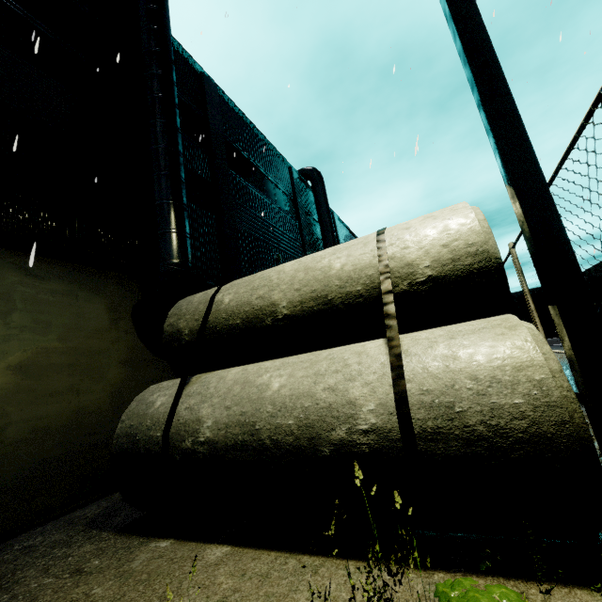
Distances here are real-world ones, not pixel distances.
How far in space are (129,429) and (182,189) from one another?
242 inches

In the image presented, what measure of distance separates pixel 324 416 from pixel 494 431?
148 cm

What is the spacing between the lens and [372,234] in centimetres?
460

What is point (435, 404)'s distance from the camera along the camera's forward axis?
2650mm

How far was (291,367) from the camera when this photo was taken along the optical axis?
3836 mm

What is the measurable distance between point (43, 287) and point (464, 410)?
24.7ft

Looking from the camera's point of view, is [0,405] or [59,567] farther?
[0,405]

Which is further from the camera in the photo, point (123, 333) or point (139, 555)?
point (123, 333)

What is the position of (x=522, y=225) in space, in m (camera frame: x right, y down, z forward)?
(1.55, -0.53, 2.11)

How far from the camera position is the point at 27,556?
396 centimetres

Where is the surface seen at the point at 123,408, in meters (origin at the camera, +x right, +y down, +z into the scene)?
(-4.03, 2.45, 6.85)

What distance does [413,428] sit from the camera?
266cm

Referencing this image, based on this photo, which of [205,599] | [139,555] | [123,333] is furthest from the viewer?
[123,333]

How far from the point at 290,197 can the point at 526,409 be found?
18.8 m

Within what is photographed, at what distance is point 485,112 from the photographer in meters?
2.23

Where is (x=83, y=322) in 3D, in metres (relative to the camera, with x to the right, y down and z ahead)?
(-4.73, 0.46, 6.54)

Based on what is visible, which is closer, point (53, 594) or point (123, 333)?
point (53, 594)

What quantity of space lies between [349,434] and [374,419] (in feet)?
0.97

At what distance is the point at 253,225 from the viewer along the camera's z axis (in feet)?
46.6

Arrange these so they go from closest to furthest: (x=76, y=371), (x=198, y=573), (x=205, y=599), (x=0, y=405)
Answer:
(x=205, y=599), (x=198, y=573), (x=0, y=405), (x=76, y=371)

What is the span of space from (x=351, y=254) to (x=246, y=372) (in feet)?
7.40

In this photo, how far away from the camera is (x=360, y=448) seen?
2840 mm

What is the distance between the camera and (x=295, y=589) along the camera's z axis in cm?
253
